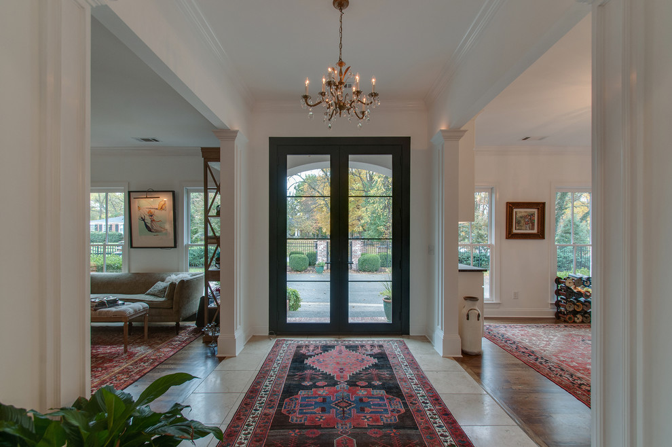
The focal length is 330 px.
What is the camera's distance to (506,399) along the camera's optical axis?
2586mm

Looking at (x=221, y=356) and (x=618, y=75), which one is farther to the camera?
(x=221, y=356)

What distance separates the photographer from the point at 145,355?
355cm

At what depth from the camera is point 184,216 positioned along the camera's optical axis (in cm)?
561

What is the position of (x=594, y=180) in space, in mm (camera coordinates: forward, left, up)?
(1336, -1058, 176)

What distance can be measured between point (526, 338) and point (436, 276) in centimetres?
164

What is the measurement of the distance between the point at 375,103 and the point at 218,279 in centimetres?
274

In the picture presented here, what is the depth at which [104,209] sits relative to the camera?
573cm

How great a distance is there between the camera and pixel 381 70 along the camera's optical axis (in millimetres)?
3264

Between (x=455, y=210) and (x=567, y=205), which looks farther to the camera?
(x=567, y=205)

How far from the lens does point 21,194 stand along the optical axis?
1105 millimetres

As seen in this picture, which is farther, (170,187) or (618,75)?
(170,187)

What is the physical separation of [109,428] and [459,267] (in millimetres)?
3600

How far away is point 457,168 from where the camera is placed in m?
3.49

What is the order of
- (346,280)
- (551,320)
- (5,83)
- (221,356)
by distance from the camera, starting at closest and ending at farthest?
1. (5,83)
2. (221,356)
3. (346,280)
4. (551,320)

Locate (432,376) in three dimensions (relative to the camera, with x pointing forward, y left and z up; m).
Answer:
(2.97, -0.87, -1.39)

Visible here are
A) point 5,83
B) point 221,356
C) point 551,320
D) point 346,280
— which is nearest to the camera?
point 5,83

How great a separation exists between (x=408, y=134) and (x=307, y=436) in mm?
3397

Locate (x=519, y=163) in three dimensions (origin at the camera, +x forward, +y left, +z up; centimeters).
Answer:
(542, -304, 100)

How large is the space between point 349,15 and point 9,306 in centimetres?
253

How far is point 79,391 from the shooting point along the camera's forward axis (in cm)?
134

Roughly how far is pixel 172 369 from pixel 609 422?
10.9 feet

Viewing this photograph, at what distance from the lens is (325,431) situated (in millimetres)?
2139
